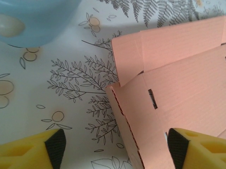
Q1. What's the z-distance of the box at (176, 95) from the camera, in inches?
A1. Roughly 5.6 inches.

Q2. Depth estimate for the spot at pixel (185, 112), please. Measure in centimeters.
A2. 14.5 centimeters, roughly.

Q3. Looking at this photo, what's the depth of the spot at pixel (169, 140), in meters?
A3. About 0.092 meters.

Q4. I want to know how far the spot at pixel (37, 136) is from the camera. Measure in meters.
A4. I'd say 0.078 meters.

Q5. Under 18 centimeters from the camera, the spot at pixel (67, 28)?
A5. Yep

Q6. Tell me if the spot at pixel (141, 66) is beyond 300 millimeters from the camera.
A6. Nope

